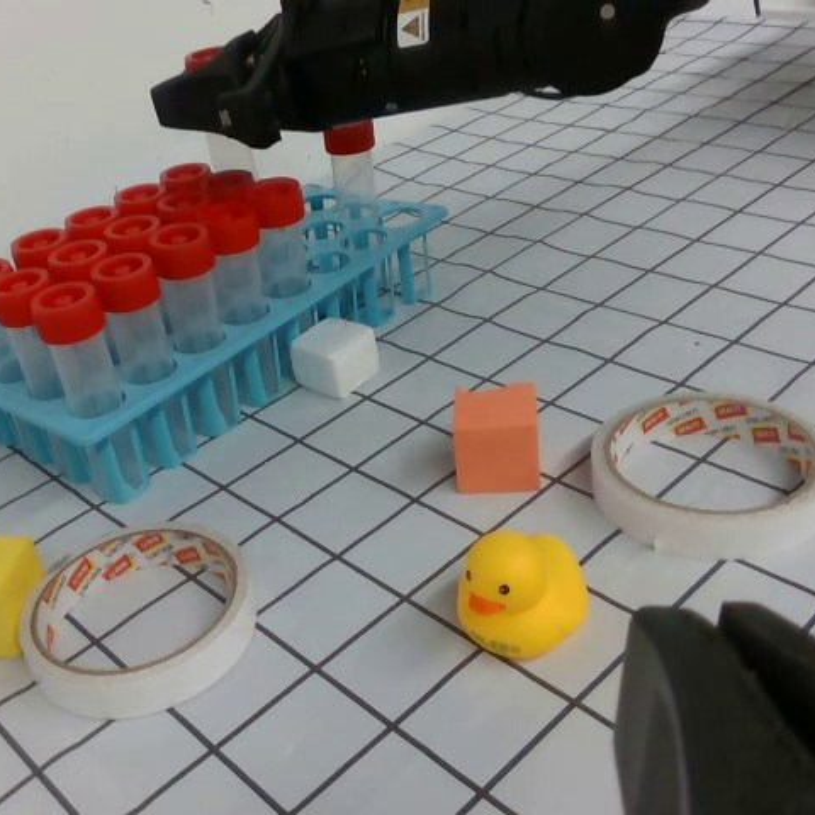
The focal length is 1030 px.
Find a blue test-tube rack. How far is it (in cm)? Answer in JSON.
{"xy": [360, 258], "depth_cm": 59.0}
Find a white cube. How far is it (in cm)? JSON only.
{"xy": [333, 357], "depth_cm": 54.3}
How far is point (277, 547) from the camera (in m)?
0.465
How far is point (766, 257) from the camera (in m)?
0.647
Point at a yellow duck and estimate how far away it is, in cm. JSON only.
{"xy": [522, 595], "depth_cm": 37.5}
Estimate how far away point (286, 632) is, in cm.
41.8
